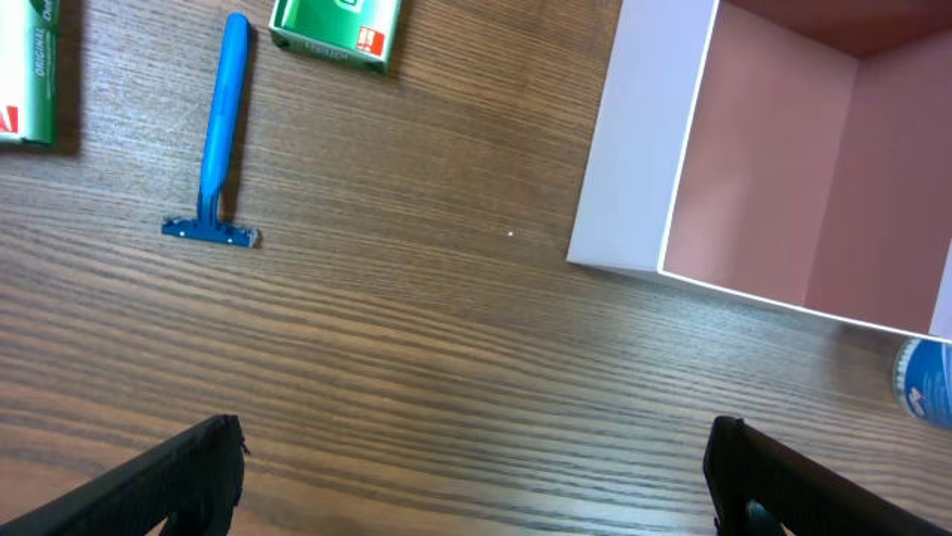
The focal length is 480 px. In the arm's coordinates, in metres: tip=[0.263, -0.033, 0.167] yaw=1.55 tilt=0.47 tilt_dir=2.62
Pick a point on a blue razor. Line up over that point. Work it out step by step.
Blue razor: at (225, 136)
Spot straight below the gripper: (397, 312)
Offset right in the picture ≈ -0.086 m
Offset up in the picture ≈ 0.091 m
Picture right, in the arm's axes = (cos(yaw), sin(yaw)) = (cos(1.55), sin(1.55)) = (0.021, 1.000)
Picture up, in the arm's axes = (-sin(yaw), cos(yaw)) = (-1.000, 0.021)
Move = offset right · picture right + offset up · picture up = -0.086 · (0.021, 1.000) + 0.091 · (-1.000, 0.021) = (-0.093, -0.084) m
Target = tip + move = (0.263, -0.033) + (-0.093, -0.084) = (0.170, -0.117) m
Distance to move = √((-0.093)² + (-0.084)²) = 0.125 m
Lined up to begin with (within 0.02 m)? 0.125 ≥ 0.02, so no
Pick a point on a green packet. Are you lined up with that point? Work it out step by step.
Green packet: at (338, 32)
Spot straight below the gripper: (397, 312)
Offset right in the picture ≈ -0.032 m
Offset up in the picture ≈ 0.140 m
Picture right, in the arm's axes = (cos(yaw), sin(yaw)) = (cos(1.55), sin(1.55)) = (0.021, 1.000)
Picture up, in the arm's axes = (-sin(yaw), cos(yaw)) = (-1.000, 0.021)
Move = offset right · picture right + offset up · picture up = -0.032 · (0.021, 1.000) + 0.140 · (-1.000, 0.021) = (-0.141, -0.029) m
Target = tip + move = (0.263, -0.033) + (-0.141, -0.029) = (0.122, -0.062) m
Distance to move = √((-0.141)² + (-0.029)²) = 0.144 m
Lined up (within 0.02 m)? 0.144 ≥ 0.02, so no
